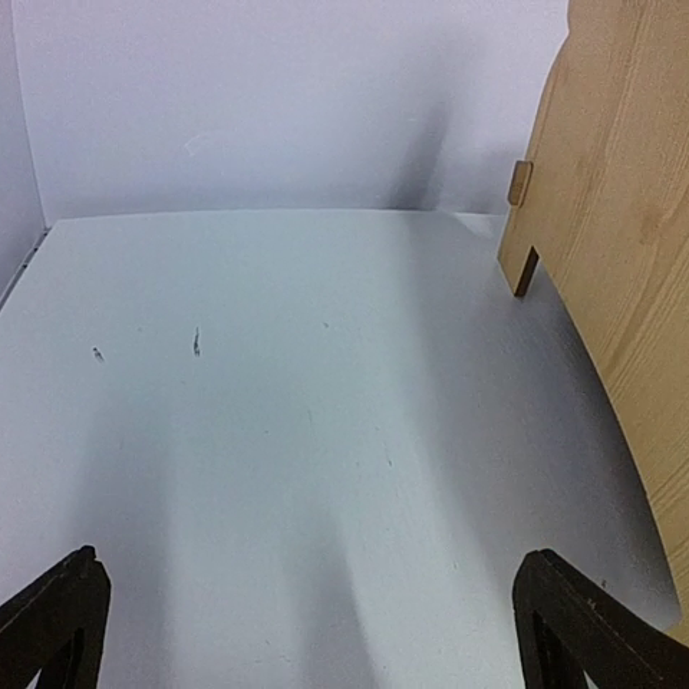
Report the horizontal and vertical correction that brings the gripper in line with the plywood near (652, 214).
Move 158 millimeters to the right and 59 millimeters up to align with the plywood near (652, 214).
How much reach is still needed along the approach axis to get level with the plywood near (652, 214)?
Looks like 132 millimeters.
